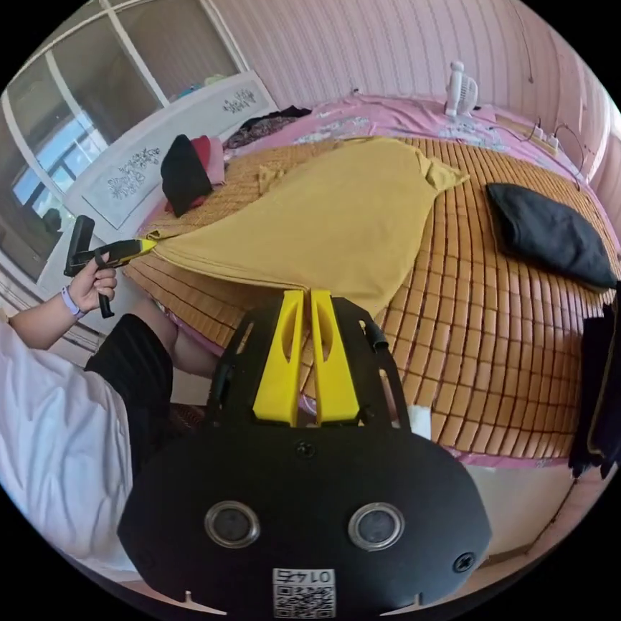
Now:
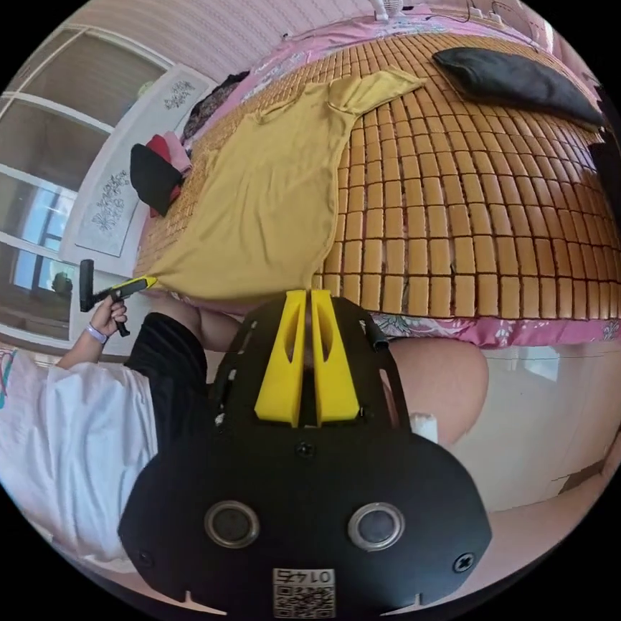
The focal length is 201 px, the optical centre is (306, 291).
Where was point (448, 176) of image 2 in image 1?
[458, 327]
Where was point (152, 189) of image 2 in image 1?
[177, 185]
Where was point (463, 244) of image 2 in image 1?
[448, 389]
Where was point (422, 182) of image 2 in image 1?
[436, 325]
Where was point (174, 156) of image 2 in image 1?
[212, 165]
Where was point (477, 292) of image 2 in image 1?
[445, 427]
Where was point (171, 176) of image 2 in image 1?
[200, 182]
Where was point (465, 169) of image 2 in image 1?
[474, 325]
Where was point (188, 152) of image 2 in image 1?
[225, 165]
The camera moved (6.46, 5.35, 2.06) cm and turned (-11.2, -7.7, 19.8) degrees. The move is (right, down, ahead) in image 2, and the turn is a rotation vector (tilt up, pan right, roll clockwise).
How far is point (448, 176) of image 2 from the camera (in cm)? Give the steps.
Match in image 1: (458, 327)
Lens distortion: too large to triangulate
Depth ≈ 15.6 cm
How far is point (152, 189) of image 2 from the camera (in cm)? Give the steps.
Match in image 1: (177, 185)
Lens distortion: too large to triangulate
Depth ≈ 57.0 cm
